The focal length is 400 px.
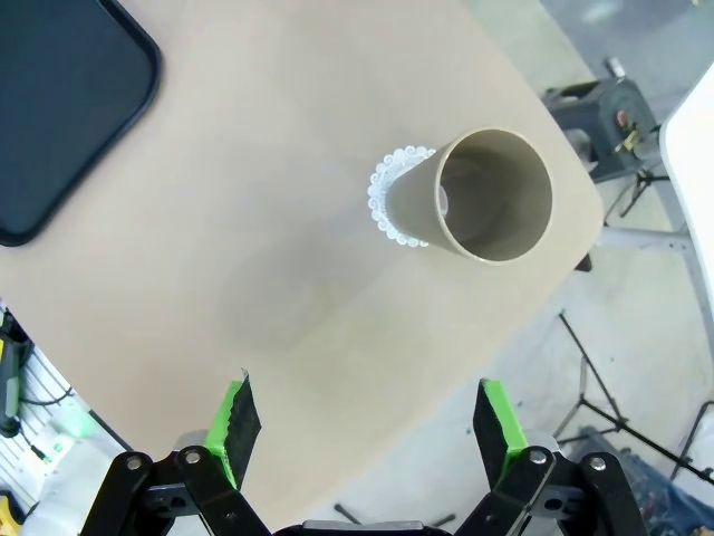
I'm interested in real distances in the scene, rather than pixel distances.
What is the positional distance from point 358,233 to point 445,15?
260mm

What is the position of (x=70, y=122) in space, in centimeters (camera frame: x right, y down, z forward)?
(-28.6, -15.7, 30.5)

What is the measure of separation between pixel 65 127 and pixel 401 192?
0.34 meters

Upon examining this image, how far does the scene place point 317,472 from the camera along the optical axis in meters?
0.41

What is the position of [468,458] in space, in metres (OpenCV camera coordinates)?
(0.442, 0.723, 1.502)

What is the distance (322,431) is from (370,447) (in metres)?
0.06

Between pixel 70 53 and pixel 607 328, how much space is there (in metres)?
1.90

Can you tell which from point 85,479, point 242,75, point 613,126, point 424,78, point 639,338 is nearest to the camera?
point 242,75

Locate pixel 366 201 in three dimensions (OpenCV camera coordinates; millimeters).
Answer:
(7, -75, 379)

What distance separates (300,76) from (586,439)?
1.75 metres

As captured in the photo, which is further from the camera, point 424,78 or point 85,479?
point 85,479

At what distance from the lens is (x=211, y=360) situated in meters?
0.37

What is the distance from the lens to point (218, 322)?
0.37m

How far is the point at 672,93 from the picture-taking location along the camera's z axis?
4.791 feet

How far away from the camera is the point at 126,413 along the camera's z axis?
0.36 meters

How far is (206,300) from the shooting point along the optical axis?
1.192 feet

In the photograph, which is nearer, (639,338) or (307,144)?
(307,144)

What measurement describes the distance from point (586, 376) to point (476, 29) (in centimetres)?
158.7

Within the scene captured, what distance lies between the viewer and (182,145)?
0.34 metres

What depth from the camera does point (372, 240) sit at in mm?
385

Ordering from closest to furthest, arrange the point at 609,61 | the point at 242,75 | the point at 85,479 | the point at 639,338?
the point at 242,75, the point at 85,479, the point at 609,61, the point at 639,338

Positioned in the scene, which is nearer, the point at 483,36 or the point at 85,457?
the point at 483,36

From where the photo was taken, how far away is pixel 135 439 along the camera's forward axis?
36.4 cm
